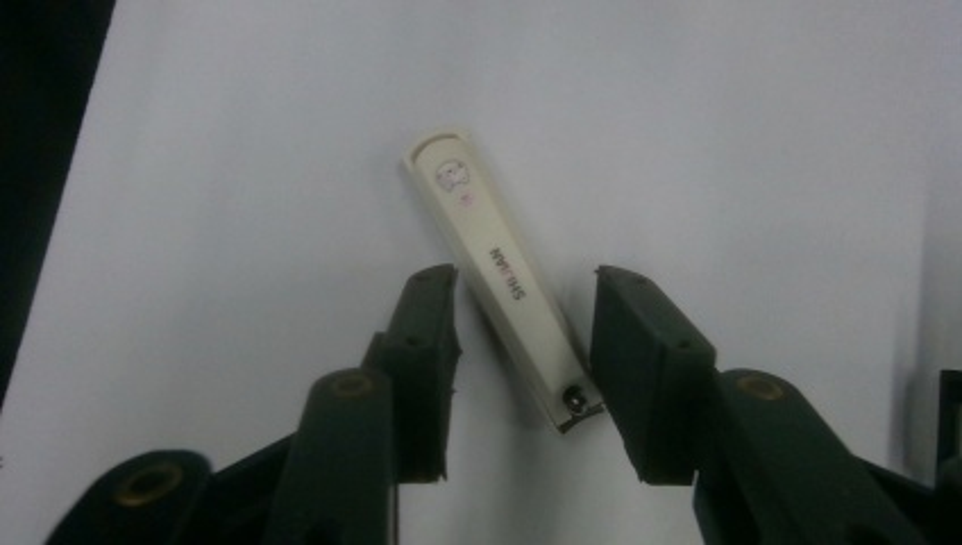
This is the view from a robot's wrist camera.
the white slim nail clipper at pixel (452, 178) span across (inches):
0.6
